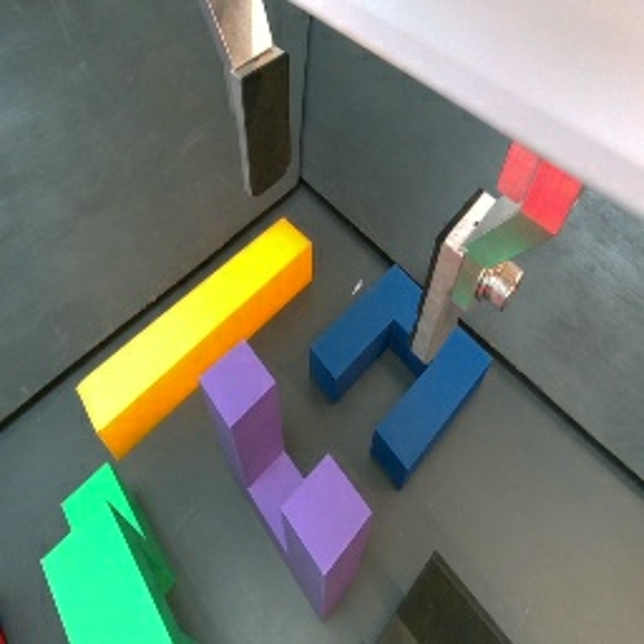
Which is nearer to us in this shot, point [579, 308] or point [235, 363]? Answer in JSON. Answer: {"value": "point [235, 363]"}
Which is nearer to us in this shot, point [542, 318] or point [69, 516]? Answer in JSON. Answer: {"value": "point [69, 516]"}
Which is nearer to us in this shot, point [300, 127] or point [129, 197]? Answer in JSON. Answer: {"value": "point [129, 197]"}
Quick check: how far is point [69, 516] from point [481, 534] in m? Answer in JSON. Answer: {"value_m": 0.26}
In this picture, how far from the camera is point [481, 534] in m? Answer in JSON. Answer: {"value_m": 0.27}
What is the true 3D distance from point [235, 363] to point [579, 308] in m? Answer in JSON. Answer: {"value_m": 0.25}
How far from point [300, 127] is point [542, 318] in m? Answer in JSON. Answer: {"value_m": 0.28}
